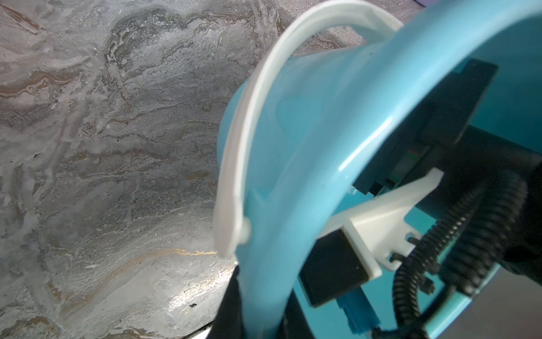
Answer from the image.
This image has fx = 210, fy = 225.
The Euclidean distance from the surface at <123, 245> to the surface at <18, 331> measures 131 millimetres.
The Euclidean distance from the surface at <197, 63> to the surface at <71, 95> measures 146 millimetres.
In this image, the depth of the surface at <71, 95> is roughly 221 millimetres.
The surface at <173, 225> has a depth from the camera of 244 millimetres.
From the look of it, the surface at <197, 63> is 261 millimetres from the camera.
